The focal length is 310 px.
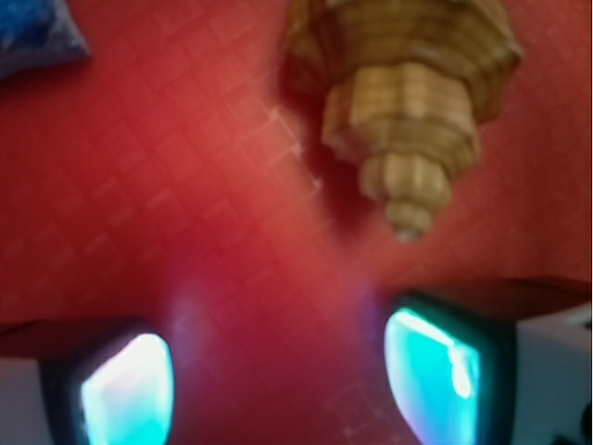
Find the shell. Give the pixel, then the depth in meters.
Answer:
[407,102], 0.036 meters

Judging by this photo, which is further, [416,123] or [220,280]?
[220,280]

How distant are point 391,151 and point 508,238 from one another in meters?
0.044

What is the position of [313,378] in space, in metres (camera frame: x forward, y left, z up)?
(0.064, -0.007, -0.032)

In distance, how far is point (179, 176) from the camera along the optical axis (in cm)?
5.9

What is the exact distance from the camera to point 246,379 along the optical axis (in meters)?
0.063

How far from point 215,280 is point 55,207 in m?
0.035

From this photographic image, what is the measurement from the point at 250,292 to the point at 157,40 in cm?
5.3

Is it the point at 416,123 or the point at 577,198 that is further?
the point at 577,198

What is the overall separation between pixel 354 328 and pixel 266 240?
2.6cm

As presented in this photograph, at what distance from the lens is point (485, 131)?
0.200 feet

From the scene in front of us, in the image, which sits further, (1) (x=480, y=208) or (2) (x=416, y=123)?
(1) (x=480, y=208)

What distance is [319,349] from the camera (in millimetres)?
63

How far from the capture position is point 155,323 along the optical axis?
0.201 ft

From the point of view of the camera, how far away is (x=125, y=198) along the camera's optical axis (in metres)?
0.059

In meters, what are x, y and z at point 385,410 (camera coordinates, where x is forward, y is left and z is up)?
(0.065, -0.023, -0.041)

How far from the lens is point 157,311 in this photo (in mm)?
61

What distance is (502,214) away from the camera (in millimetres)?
62
